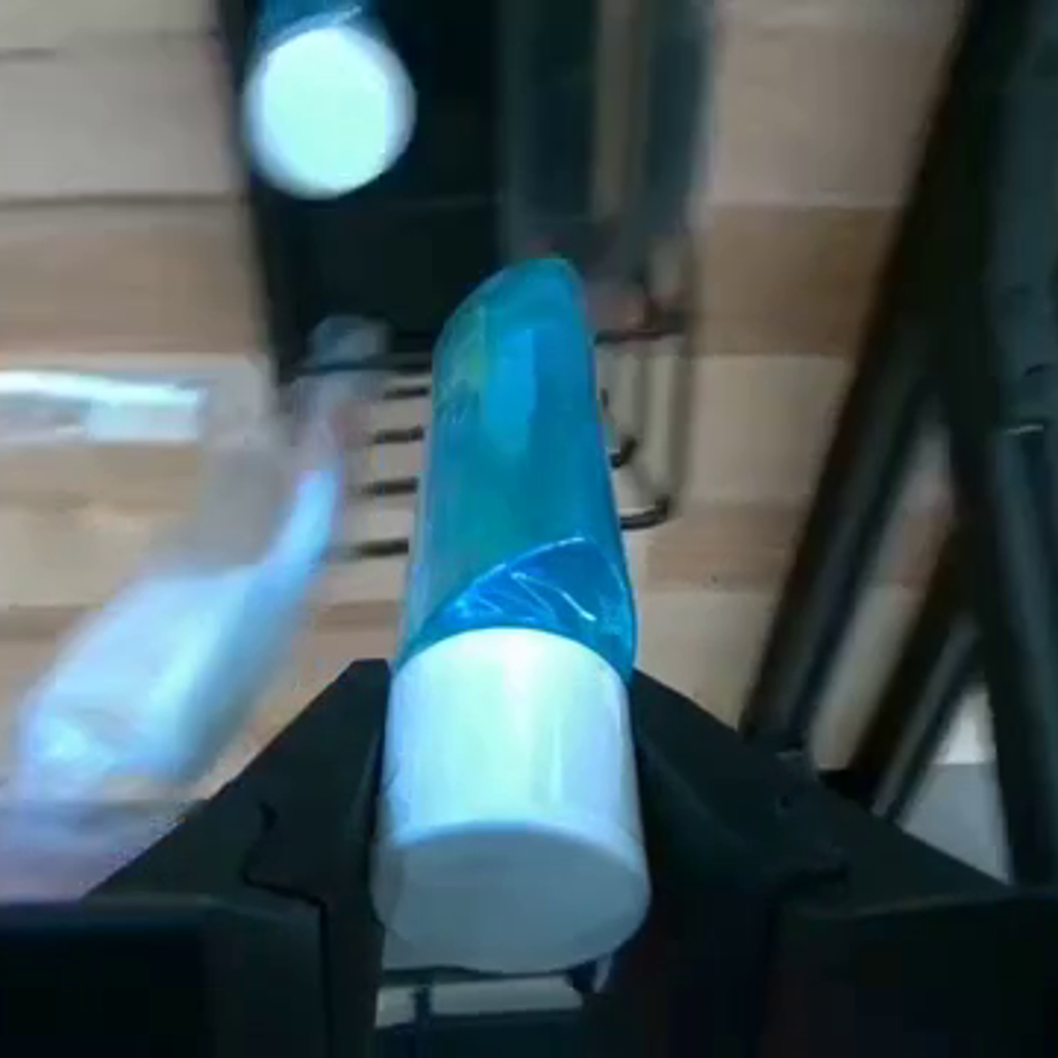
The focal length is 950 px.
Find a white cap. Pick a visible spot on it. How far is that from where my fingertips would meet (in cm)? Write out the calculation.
Where the fingertips would meet: pixel (496, 688), depth ≈ 10.9 cm
White cap: pixel (512, 891), depth ≈ 7.4 cm
Forward = object depth - fingertip depth = 7.4 - 10.9 = -3.5 cm
Right of the fingertips ≈ -0.2 cm
Down from the fingertips ≈ 1.0 cm
Distance = √(forward² + right² + down²) = √((-3.5)² + (-0.2)² + 1.0²) = 3.6 cm
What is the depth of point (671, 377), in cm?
27.1
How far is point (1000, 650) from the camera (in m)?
0.221
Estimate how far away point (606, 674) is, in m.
0.086
